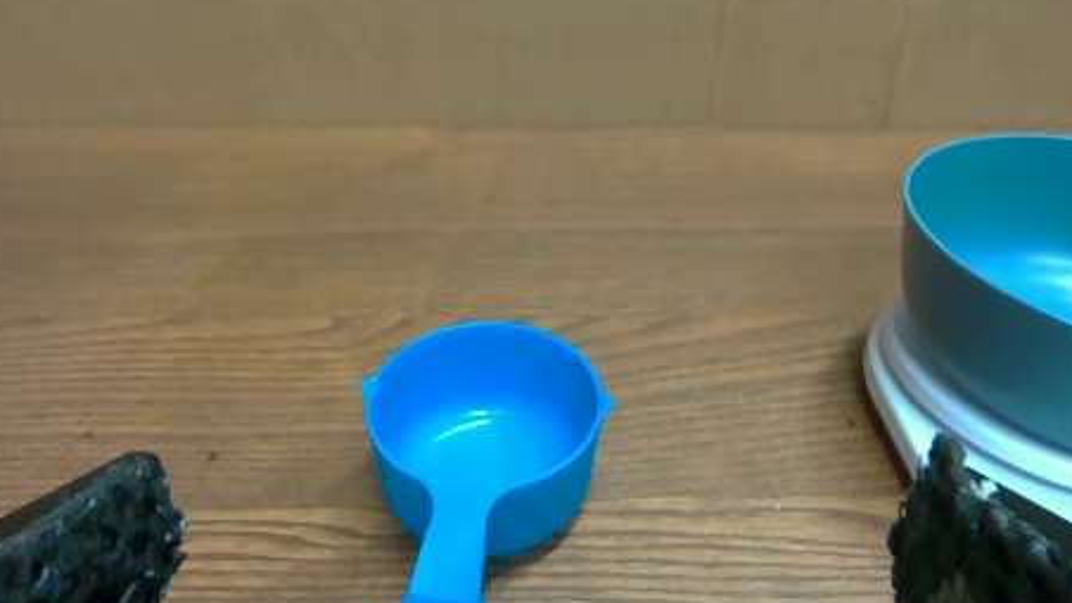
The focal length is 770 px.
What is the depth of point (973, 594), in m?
0.084
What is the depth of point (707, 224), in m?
0.491
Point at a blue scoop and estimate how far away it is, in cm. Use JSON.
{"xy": [487, 400], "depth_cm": 32.7}
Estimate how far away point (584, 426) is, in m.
0.298
